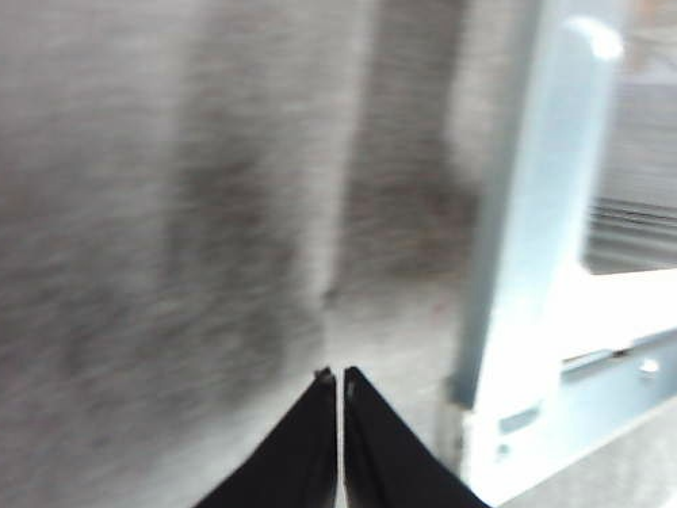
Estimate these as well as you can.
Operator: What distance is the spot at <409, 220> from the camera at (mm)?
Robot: Approximately 149 mm
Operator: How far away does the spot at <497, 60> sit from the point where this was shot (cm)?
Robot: Approximately 16 cm
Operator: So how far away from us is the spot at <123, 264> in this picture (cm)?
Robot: Approximately 10 cm
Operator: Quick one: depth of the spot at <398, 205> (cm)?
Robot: Approximately 15 cm
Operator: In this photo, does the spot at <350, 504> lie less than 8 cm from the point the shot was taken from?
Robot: Nope
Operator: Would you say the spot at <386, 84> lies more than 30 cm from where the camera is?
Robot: Nope
